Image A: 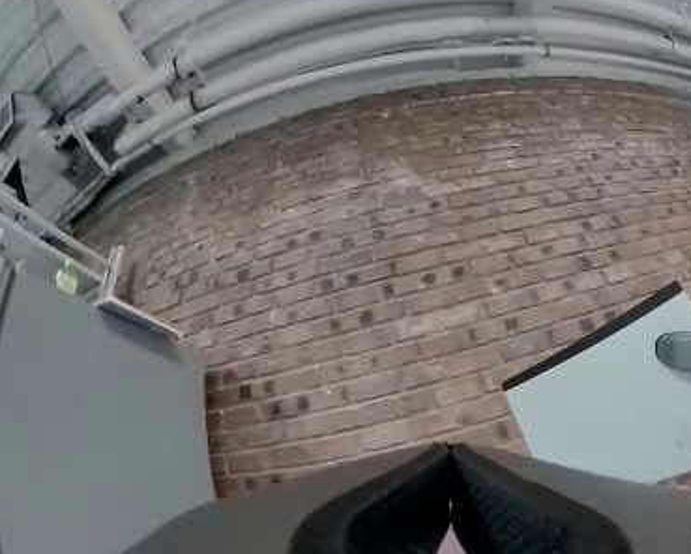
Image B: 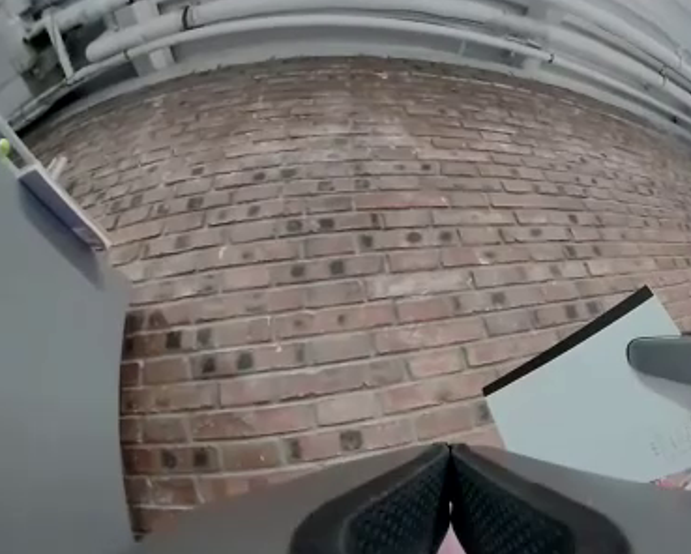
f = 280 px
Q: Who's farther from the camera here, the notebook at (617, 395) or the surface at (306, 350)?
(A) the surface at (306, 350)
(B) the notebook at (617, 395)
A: (A)
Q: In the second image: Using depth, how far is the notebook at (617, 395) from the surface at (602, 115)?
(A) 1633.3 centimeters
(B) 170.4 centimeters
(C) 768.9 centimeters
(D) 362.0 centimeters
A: (B)
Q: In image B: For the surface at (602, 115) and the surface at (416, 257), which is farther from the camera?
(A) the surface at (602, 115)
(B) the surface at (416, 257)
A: (A)
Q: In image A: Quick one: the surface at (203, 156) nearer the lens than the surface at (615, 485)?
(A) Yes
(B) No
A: (B)
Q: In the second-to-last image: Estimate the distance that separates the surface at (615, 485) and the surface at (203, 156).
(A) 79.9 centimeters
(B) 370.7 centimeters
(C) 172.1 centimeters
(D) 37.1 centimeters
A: (C)
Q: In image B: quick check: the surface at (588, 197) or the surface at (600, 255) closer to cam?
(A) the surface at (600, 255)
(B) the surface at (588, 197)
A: (A)
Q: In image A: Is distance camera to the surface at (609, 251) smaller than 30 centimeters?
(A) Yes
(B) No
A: (B)
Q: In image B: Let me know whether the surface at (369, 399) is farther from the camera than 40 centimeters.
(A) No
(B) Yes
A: (B)
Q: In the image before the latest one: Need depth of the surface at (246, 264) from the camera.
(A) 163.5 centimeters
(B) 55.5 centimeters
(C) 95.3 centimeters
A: (C)
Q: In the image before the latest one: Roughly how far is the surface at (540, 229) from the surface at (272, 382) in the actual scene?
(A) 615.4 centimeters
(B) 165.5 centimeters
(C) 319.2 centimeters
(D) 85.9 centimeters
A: (D)
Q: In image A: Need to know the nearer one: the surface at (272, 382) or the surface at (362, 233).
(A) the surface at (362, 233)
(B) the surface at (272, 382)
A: (B)
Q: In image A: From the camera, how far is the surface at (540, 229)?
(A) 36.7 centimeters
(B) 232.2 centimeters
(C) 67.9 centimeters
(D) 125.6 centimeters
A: (C)
